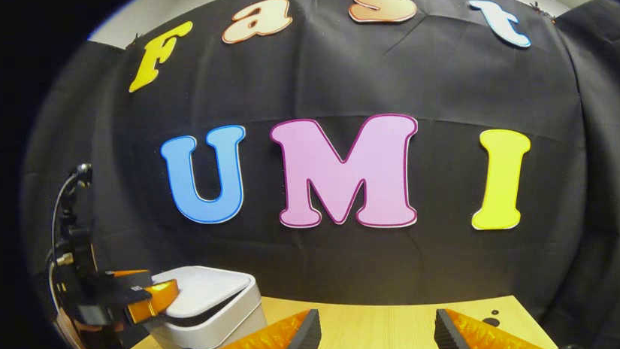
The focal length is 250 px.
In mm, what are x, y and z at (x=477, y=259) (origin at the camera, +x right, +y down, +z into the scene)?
(458, 258, 499)

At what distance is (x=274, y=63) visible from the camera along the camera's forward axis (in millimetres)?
604

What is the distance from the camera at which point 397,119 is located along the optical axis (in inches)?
20.57

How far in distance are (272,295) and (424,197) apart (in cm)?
62.1

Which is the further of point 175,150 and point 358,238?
point 175,150

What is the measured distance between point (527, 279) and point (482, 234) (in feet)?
0.960

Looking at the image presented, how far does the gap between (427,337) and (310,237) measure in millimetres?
444

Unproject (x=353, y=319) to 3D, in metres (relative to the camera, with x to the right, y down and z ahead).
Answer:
(0.106, 0.474, 0.567)

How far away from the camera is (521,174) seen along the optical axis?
445 millimetres

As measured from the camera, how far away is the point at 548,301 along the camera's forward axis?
0.402m

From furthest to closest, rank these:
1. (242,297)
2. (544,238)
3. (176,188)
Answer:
(176,188) > (544,238) > (242,297)

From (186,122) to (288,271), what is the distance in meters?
0.617

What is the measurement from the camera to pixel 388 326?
1.656 ft

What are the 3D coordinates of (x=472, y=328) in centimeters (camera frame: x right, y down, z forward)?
(7.9, 8.8, 7.6)

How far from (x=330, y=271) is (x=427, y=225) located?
31.3 cm

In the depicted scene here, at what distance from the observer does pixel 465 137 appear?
0.485 meters

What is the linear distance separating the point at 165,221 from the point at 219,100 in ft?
1.554

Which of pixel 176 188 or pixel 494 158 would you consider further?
pixel 176 188

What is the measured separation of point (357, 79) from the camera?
0.548 metres

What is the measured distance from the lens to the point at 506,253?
46.8 cm

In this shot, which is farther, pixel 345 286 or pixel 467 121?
pixel 345 286

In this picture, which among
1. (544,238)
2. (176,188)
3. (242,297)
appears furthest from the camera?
(176,188)

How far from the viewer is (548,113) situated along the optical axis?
0.409 m
